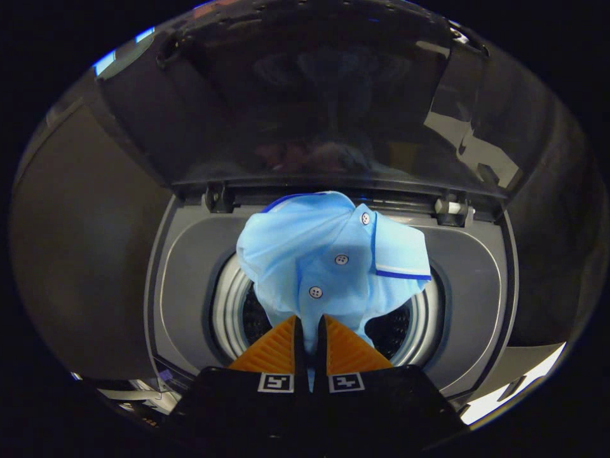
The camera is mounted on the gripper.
Query: Work out how far the spot at column 462, row 263 is from the grey top-loading washing machine near column 473, row 273. (in metres) Tell me briefly.
Result: About 0.022m.
Query: Tell me how far into the scene the spot at column 406, row 156 sits, measured from the camera. (in metres) Tell me briefly.
Result: 0.163m.
Query: Tell which is farther away: the spot at column 469, row 247 or the spot at column 363, row 269. Answer in a sentence.
Result: That's the spot at column 469, row 247.
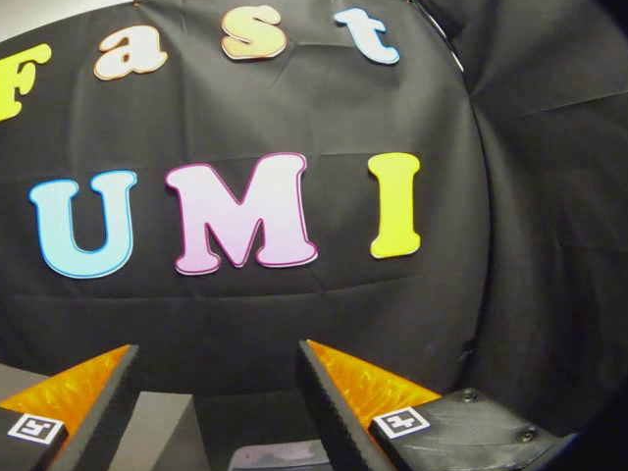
Query: Work out how far the spot at column 249, row 316 is from the black cloth wall near column 221, row 315. (in metres) Tell me briefly.
Result: About 0.075m.
Query: Tell me how far into the scene the black cloth wall near column 221, row 315 sits, measured from the camera. (in metres) Tell me briefly.
Result: 0.793m.
